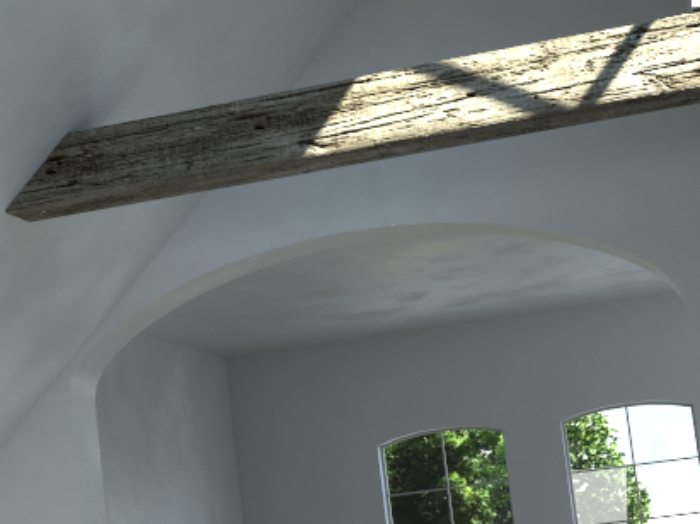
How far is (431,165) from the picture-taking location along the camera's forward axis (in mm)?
6147

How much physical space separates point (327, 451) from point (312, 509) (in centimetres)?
45

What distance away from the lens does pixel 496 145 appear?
610 centimetres

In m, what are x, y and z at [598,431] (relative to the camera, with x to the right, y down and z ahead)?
(1.82, 1.24, 11.00)

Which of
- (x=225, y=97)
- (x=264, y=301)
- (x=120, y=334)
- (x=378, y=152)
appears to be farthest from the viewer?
(x=264, y=301)

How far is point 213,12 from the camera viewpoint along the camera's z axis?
17.8 feet

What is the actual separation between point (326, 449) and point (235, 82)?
586 centimetres

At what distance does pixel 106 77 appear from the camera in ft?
16.9

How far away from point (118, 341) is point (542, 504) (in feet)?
17.0

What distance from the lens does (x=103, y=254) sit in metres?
5.99

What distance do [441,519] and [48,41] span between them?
7122 mm

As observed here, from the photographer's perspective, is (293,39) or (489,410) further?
(489,410)

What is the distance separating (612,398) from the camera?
35.8 feet

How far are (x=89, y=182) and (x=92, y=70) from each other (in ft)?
1.22

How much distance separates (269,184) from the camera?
6.31 meters

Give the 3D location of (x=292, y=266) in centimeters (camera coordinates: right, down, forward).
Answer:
(-32, 3, 845)

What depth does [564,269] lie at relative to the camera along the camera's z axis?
9.53 metres

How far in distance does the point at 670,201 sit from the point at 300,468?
6.04m

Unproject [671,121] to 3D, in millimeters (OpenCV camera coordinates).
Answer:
(1254, -544, 5930)

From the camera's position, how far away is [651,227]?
588 cm

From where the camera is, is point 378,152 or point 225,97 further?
point 225,97

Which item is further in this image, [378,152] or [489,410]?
[489,410]

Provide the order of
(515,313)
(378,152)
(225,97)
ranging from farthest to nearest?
1. (515,313)
2. (225,97)
3. (378,152)
